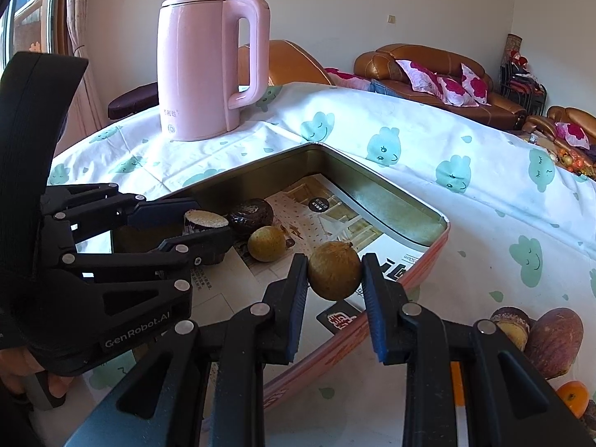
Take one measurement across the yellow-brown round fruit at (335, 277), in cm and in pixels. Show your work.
Physical span ≈ 2.8 cm
Endpoints: (335, 240), (335, 301)
Apparent span = 301 − 240 = 61 px
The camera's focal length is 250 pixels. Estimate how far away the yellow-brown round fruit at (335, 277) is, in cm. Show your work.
Distance from the camera = focal length × physical span / apparent span = 250 × 2.8 / 61 = 11.5 cm
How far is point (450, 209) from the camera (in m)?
0.240
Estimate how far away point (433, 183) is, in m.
0.271
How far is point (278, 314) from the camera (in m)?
0.075
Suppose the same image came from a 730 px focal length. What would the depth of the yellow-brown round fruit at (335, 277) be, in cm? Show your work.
Distance from the camera = focal length × physical span / apparent span = 730 × 2.8 / 61 = 33.5 cm
